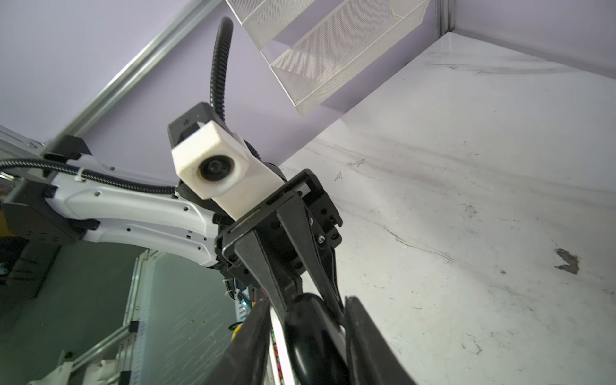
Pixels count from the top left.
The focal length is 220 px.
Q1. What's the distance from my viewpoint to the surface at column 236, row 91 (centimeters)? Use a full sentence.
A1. From where the picture was taken, the surface at column 236, row 91 is about 55.4cm away.

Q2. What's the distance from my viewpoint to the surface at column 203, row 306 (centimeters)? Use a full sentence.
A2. From where the picture was taken, the surface at column 203, row 306 is about 57.2cm away.

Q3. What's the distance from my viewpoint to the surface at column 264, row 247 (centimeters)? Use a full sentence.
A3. From where the picture was taken, the surface at column 264, row 247 is about 15.4cm away.

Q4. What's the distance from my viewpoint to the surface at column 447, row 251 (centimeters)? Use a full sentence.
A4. From where the picture was taken, the surface at column 447, row 251 is about 36.7cm away.

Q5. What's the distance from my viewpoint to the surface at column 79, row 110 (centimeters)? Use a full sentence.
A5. From where the picture was taken, the surface at column 79, row 110 is about 47.3cm away.

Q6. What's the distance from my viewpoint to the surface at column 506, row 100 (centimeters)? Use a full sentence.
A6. From where the picture was taken, the surface at column 506, row 100 is about 43.8cm away.

